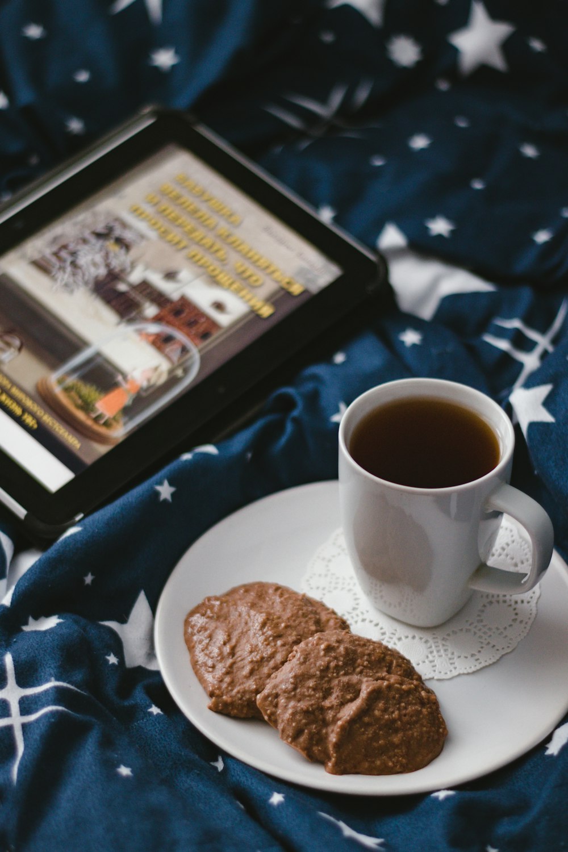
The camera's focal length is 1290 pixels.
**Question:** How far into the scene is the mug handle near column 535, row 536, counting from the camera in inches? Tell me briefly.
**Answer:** Around 22.7 inches.

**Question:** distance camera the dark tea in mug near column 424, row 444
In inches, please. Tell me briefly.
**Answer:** Somewhere near 24.4 inches.

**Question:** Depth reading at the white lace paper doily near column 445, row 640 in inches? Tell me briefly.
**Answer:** Roughly 24.6 inches from the viewpoint.

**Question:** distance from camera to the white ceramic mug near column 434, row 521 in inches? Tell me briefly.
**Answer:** Close to 22.9 inches.

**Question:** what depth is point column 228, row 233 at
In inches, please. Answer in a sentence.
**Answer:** That's 30.8 inches.

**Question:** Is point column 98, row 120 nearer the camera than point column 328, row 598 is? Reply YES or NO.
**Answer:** NO

